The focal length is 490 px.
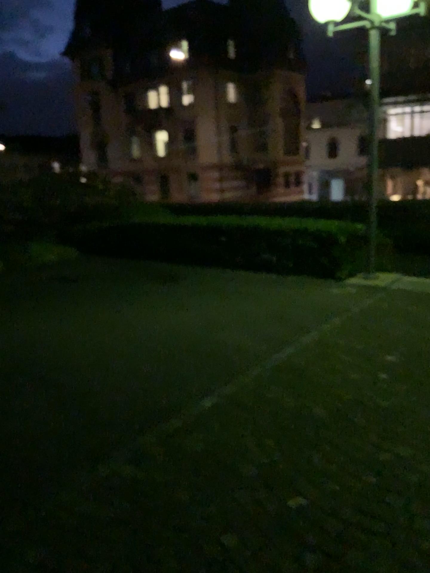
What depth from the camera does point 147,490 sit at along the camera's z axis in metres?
2.37

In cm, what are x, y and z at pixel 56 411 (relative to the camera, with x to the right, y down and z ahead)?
(-104, 87, 320)

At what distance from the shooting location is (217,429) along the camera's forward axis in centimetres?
290

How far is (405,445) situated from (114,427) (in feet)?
5.52

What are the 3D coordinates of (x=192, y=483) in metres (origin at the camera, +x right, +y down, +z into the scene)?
(-0.11, 1.01, 2.41)

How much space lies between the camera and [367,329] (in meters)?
4.60

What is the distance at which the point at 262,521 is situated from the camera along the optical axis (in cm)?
212

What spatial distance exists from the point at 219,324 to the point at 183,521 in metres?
2.86

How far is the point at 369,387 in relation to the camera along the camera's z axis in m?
3.38

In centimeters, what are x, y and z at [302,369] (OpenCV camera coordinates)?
(68, 68, 372)

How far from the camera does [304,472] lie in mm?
2461

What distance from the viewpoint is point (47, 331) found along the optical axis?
4.95 metres

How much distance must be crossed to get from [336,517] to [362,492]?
23 cm

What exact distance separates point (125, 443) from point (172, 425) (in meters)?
0.31

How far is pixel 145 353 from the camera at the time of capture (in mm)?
4215

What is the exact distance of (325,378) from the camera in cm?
355

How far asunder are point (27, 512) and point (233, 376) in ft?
5.82
